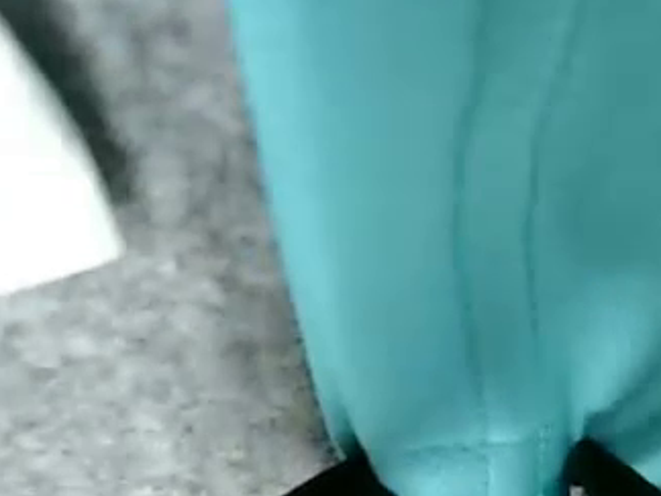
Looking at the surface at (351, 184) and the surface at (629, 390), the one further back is the surface at (629, 390).
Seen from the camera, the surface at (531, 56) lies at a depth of eight centimetres.
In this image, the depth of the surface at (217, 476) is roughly twelve centimetres.
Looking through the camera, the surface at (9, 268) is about eight centimetres away.
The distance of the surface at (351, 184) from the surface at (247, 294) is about two centimetres.
